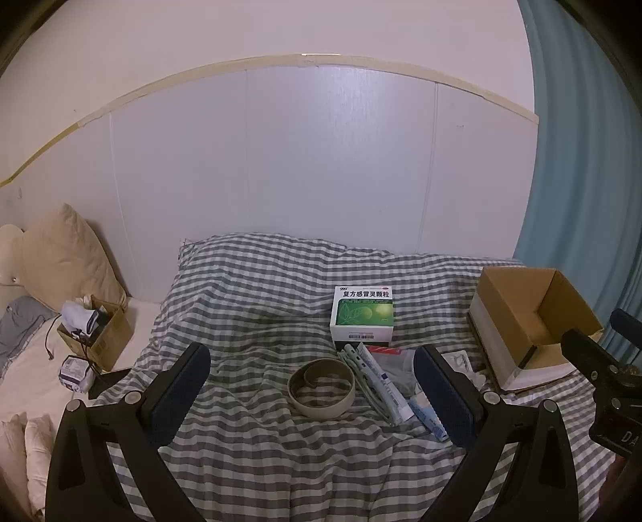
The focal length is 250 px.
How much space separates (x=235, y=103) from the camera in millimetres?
395

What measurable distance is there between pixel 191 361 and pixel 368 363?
0.789ft

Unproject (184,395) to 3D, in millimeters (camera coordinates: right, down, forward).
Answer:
(-50, 47, 78)

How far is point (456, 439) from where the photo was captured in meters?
0.060

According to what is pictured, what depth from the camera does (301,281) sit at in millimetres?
459

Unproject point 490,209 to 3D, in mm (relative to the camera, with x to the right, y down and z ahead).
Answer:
(434, -158, 476)

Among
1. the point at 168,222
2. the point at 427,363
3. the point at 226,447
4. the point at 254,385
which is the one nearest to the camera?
the point at 427,363

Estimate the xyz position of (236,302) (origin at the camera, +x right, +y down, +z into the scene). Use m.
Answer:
(-0.129, 0.048, 0.403)

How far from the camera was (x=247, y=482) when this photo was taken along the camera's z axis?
6.15 inches

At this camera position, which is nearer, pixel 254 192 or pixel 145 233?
pixel 254 192

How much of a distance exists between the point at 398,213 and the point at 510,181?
328 mm

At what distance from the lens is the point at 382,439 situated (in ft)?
0.682

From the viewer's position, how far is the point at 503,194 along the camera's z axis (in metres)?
0.453

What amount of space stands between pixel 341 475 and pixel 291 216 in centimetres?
47.2

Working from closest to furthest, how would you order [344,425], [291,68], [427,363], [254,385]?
[427,363] → [344,425] → [254,385] → [291,68]

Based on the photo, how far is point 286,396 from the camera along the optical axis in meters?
0.284

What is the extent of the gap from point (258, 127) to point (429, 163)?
36.0 centimetres

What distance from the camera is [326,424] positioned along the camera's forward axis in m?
0.240

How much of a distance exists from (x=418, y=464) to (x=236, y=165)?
0.575m

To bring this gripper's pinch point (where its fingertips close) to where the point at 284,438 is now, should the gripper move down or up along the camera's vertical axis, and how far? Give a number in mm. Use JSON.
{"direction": "down", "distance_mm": 140}

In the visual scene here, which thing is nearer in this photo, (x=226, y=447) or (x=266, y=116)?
(x=226, y=447)

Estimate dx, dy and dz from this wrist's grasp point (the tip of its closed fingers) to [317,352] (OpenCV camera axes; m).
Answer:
(0.008, 0.087, 0.238)

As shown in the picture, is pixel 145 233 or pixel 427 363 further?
pixel 145 233

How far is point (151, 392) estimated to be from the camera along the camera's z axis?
0.065 m

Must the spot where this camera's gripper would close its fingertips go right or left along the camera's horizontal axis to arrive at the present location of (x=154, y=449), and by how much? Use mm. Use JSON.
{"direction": "left", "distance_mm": 41}

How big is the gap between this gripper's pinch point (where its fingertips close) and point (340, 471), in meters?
0.166

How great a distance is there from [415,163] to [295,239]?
0.303 meters
